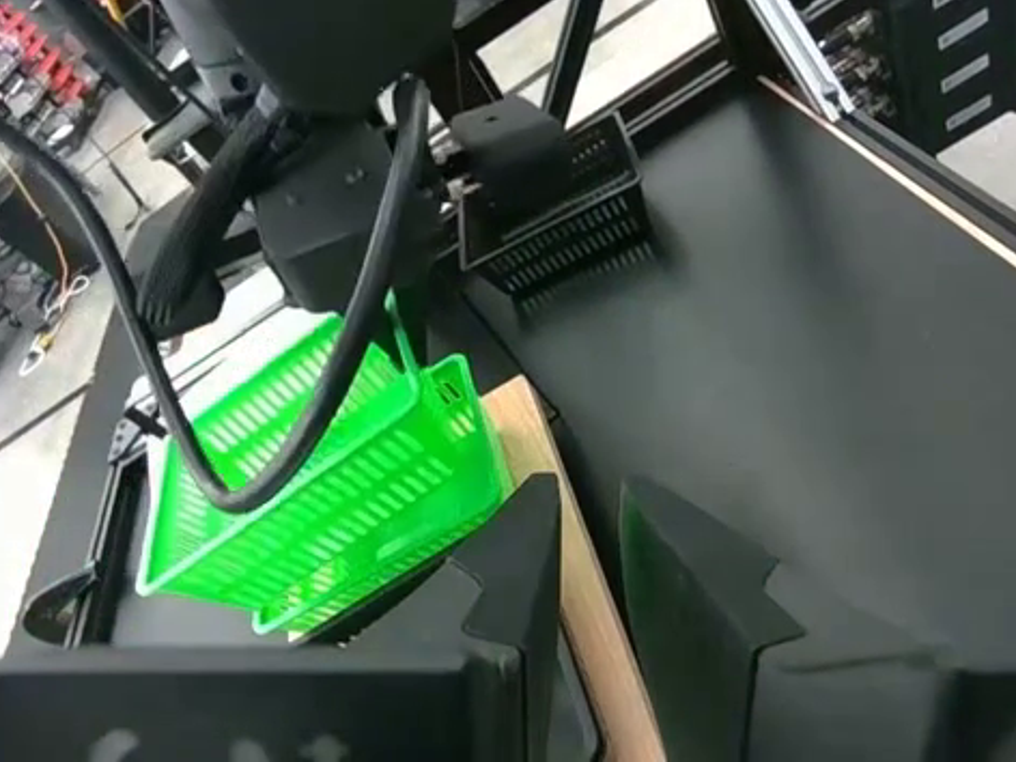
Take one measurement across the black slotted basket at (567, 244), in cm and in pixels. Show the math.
Physical size ≈ 15.2 cm
Edge pixels: (463, 263), (639, 177)
Size in the image = √((639 - 463)² + (263 - 177)²) = 196 px
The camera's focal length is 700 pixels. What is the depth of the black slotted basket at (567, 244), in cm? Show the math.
Distance = focal length × physical size / size in the image = 700 × 15.2 / 196 = 54.3 cm
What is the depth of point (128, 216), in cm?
364.8
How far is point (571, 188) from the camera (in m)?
0.608
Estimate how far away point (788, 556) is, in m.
0.346
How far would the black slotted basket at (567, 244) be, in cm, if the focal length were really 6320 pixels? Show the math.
Distance = focal length × physical size / size in the image = 6320 × 15.2 / 196 = 490.1 cm
